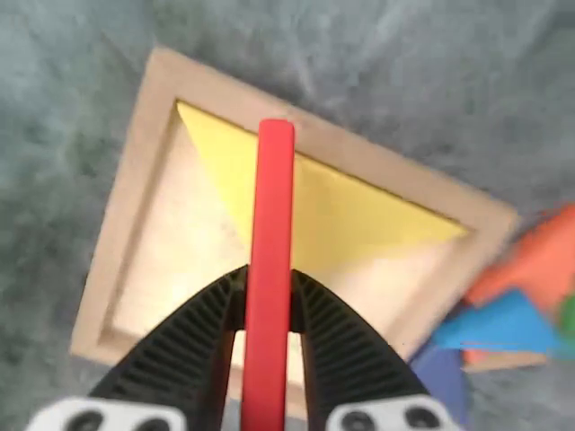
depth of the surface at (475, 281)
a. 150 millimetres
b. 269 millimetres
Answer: a
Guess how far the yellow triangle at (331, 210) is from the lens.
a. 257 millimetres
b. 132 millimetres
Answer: b
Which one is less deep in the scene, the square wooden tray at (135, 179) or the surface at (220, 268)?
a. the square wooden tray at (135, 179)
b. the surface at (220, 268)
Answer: a
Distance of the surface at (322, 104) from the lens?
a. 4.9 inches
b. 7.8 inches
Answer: a
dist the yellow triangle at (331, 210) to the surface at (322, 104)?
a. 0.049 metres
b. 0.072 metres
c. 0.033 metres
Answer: c
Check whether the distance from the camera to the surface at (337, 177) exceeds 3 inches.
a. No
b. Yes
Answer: b
